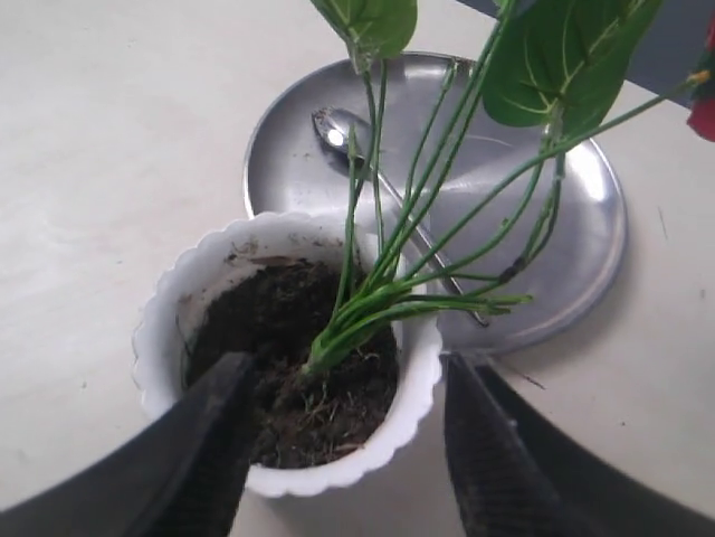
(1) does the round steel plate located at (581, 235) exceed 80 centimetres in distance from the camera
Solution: no
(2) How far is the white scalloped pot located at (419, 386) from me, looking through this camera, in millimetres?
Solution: About 225 millimetres.
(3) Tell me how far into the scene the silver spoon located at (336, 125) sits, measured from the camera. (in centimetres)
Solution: Its depth is about 39.9 centimetres.
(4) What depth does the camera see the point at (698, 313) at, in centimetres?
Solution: About 35.7 centimetres from the camera.
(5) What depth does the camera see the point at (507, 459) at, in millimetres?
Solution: That's 80 millimetres.
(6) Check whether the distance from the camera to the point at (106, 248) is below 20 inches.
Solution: yes
